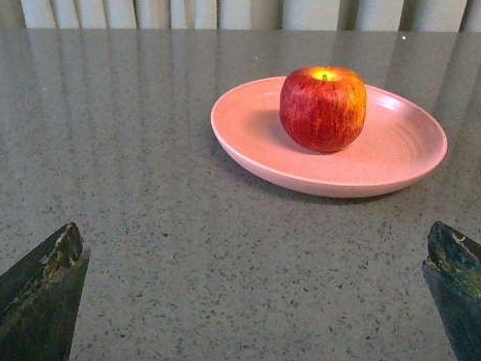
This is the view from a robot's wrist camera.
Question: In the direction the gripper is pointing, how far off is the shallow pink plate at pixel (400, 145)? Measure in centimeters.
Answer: 22.7

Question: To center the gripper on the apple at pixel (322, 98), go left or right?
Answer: right

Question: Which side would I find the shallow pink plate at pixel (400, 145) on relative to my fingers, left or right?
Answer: right

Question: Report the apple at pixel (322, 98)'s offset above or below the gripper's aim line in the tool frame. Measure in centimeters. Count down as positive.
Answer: 6.0

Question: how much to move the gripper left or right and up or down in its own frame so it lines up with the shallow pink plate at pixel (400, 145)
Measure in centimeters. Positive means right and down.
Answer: [15.5, 11.0]

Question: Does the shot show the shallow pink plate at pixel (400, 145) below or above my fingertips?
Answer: Above.

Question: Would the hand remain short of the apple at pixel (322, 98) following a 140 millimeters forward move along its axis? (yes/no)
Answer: Yes.

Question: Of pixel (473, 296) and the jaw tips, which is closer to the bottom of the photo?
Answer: Pixel (473, 296).

